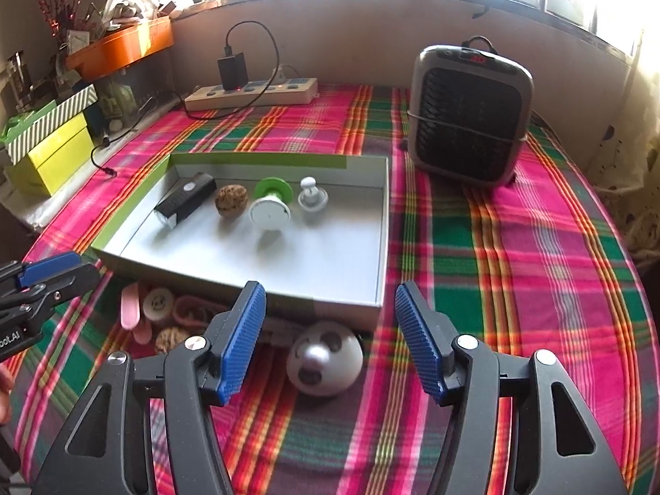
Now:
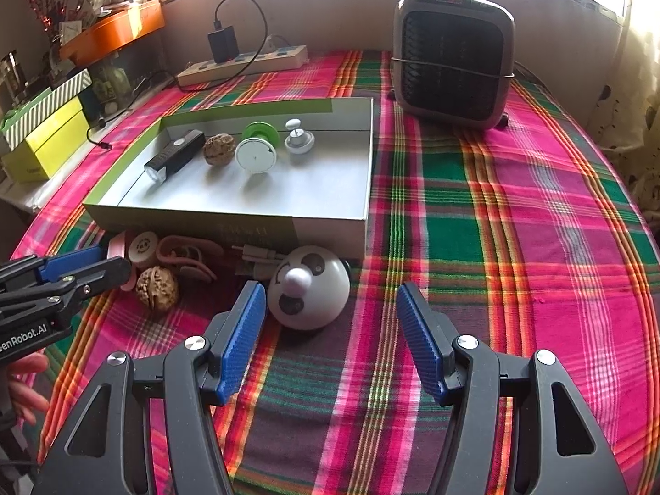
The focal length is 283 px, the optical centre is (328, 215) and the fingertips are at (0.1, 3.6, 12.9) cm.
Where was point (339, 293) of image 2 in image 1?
[354, 366]
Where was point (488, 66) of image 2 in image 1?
[504, 129]
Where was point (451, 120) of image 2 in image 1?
[461, 179]
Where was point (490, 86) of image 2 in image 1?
[503, 150]
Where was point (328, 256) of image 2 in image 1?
[345, 333]
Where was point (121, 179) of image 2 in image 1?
[130, 219]
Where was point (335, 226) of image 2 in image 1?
[353, 310]
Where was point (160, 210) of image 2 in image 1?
[178, 273]
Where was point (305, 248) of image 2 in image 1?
[324, 324]
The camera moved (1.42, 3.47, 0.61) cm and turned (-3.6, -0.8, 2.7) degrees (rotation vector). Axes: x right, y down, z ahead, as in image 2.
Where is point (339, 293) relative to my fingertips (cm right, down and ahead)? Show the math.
Same point in image 1: (354, 366)
Lens distortion: too large to triangulate
Depth: about 13.6 cm
Right of the camera: about 0.6 cm
Down from the camera: about 3.9 cm
From the fingertips = (right, down, depth) - fingertips = (0.6, 3.9, 13.6) - (0.1, 3.6, 12.9) = (0.5, 0.3, 0.7) cm
If I closed now, would that point be between the fingertips? maybe
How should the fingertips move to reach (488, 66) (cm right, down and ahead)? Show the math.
Same point in image 1: (504, 129)
Lens distortion: too large to triangulate
Depth: about 19.1 cm
Right of the camera: about 13.9 cm
Down from the camera: about -12.9 cm
From the fingertips = (right, down, depth) - fingertips = (13.9, -12.9, 19.1) - (0.1, 3.6, 12.9) = (13.8, -16.5, 6.2) cm
If I closed now, would that point be between the fingertips? no
